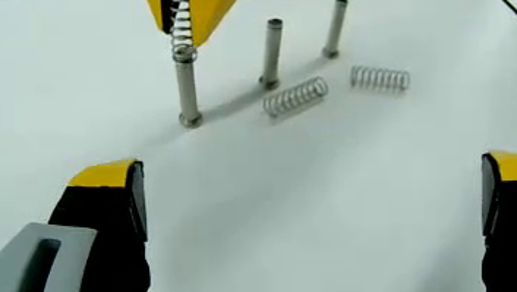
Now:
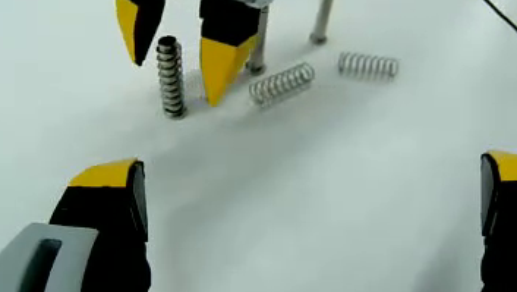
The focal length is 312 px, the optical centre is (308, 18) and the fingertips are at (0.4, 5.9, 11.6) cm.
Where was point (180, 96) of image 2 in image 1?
[194, 106]
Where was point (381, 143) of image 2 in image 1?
[391, 154]
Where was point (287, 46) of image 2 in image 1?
[301, 61]
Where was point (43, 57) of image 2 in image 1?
[55, 67]
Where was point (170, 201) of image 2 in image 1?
[178, 210]
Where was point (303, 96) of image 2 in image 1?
[315, 109]
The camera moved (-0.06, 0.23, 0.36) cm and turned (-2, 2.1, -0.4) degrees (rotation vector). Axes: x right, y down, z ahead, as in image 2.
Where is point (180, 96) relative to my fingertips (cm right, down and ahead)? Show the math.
Match in image 1: (194, 106)
Lens distortion: too large to triangulate
Depth by eye ≈ 18.7 cm
Right of the camera ≈ -8.4 cm
Down from the camera ≈ 5.1 cm
From the fingertips = (right, down, depth) - fingertips = (-8.4, 5.1, 18.7) - (0.4, 5.9, 11.6) = (-8.8, -0.8, 7.1) cm
Is that point where the fingertips would close? no
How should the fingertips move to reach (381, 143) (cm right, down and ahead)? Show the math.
Match in image 1: (391, 154)
Lens distortion: too large to triangulate
Depth by eye ≈ 20.3 cm
Right of the camera ≈ 5.1 cm
Down from the camera ≈ 8.8 cm
From the fingertips = (right, down, depth) - fingertips = (5.1, 8.8, 20.3) - (0.4, 5.9, 11.6) = (4.7, 2.9, 8.7) cm
Is that point where the fingertips would close? no
